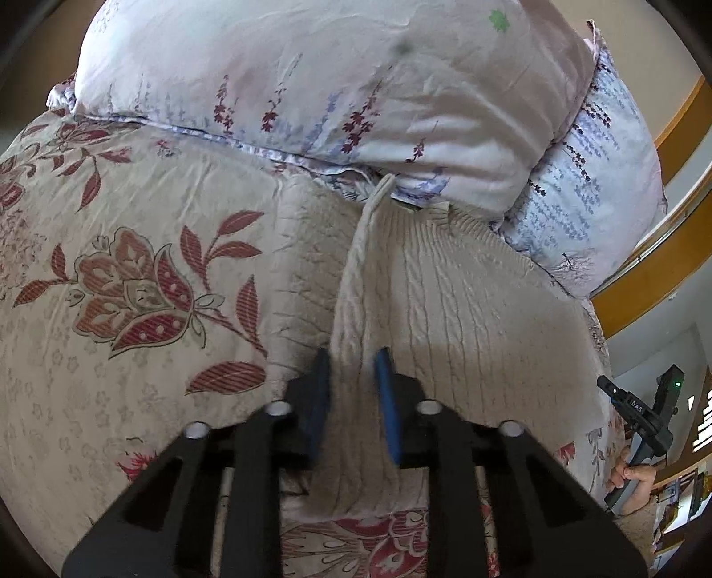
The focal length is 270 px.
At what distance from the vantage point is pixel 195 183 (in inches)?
6.14

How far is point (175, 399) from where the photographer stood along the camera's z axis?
91mm

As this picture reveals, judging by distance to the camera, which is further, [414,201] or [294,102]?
[414,201]

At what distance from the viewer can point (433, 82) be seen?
0.149 m

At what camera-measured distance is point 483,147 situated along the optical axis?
208mm

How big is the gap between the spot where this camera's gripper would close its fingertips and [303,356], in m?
0.026

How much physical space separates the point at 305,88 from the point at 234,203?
3.65 inches

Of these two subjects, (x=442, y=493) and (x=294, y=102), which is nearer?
(x=442, y=493)

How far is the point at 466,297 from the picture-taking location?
0.209m

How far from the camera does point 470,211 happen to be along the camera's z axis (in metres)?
0.258

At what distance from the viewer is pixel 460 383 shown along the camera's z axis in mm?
157

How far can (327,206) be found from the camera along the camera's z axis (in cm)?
18.2

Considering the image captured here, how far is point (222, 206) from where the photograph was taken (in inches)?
6.20

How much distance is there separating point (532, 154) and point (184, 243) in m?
0.345

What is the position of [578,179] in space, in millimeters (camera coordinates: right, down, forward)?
(315, -155, 266)

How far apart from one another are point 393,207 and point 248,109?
0.461 ft

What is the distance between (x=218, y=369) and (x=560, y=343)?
0.369 meters

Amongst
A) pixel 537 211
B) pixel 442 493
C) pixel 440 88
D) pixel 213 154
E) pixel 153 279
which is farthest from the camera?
pixel 537 211

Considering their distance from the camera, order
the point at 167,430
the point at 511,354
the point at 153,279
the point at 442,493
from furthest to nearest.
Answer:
the point at 511,354
the point at 153,279
the point at 167,430
the point at 442,493

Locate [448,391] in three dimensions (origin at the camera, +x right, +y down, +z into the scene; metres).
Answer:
(0.056, 0.061, 0.149)

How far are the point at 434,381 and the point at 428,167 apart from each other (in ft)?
0.570

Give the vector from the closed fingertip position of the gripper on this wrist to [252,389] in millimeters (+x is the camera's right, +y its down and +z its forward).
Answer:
(-46, 10, -19)

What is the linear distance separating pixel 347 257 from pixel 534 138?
255 mm

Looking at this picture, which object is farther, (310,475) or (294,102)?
(294,102)

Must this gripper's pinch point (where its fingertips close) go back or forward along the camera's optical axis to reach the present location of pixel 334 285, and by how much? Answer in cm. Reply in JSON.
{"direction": "forward", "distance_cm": 2.3}

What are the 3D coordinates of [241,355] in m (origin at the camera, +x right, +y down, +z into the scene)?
(-0.053, 0.031, 0.118)

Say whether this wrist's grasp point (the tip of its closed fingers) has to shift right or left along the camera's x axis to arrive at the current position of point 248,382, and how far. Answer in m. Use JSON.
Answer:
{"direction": "left", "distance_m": 0.048}
